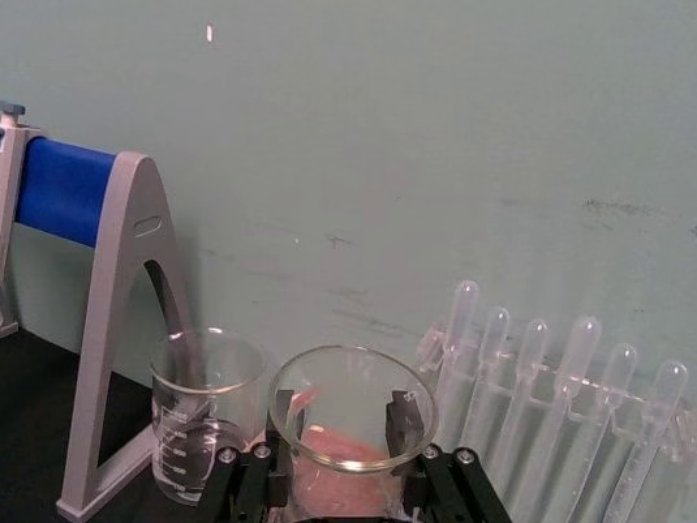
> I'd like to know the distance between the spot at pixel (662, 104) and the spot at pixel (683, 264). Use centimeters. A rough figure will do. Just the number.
9
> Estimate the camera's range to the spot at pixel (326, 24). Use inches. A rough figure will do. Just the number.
14
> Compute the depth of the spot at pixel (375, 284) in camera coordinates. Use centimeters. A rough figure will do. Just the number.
40
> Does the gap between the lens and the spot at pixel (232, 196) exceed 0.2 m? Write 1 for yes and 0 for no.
1
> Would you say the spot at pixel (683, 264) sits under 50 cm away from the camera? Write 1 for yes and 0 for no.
1
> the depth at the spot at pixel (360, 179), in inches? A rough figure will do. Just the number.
15
